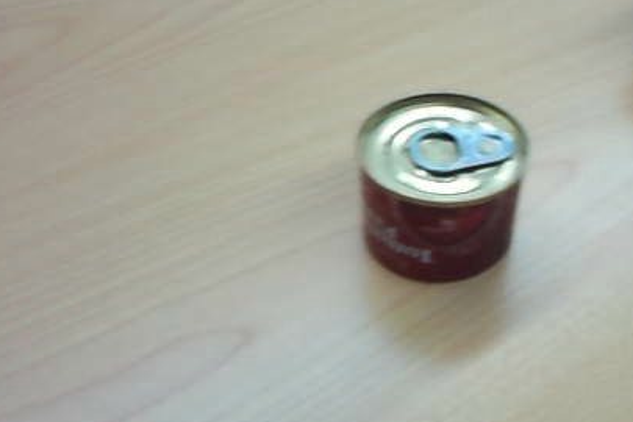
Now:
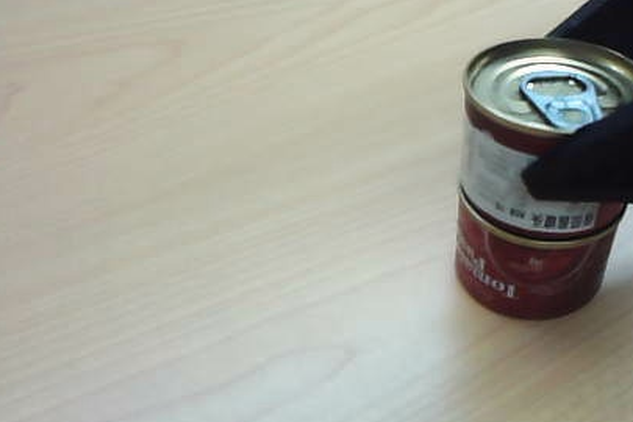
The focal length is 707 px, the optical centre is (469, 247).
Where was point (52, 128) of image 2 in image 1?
out of view
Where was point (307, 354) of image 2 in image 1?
[199, 339]
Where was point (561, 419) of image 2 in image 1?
[466, 387]
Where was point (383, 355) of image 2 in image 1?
[281, 335]
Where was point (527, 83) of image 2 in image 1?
moved
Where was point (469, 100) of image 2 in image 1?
moved
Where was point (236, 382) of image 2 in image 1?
[123, 373]
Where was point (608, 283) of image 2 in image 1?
[516, 247]
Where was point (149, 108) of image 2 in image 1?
[32, 92]
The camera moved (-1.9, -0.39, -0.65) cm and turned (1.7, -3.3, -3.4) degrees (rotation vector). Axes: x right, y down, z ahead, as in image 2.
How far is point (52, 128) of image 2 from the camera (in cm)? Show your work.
Same point in image 1: out of view, so can't triangulate
Depth ≈ 29.9 cm
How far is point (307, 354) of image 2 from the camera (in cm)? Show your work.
Same point in image 1: (199, 339)
Lens distortion: small
With the camera's turn undone = (199, 339) rotated by (-1.7, 3.3, 3.4) degrees = (238, 344)
Shift in x = 238 − 307 = -69 px
Pixels from centre = 238 − 469 = -231 px
Depth = (focal length × move right − pixels from centre × move ahead) / shift = (707 × (-1.9) − (-231) × (-0.65)) / (-69) = (-1343.3 − 150.15) / (-69) = -1493.45 / (-69) = 21.6 cm
